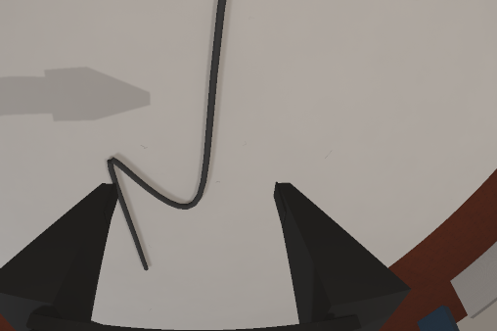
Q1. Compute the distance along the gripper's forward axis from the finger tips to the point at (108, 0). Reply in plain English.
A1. The approach depth from the fingertips to the point at (108, 0) is about 10.2 cm.

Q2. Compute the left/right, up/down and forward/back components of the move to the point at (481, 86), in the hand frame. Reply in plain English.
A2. To land the fingertips on the point at (481, 86), translate the gripper 28.9 cm to the right, 2.7 cm up and 10.5 cm forward.

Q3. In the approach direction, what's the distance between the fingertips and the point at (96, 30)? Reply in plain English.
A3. Ignoring sideways offset, the point at (96, 30) is ahead of the fingertips along the gripper's axis by 10.3 cm.

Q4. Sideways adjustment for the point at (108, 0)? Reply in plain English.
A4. The sideways correction needed to align the end effector with the point at (108, 0) is 6.3 cm to the left.

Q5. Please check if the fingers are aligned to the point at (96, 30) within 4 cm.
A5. No.

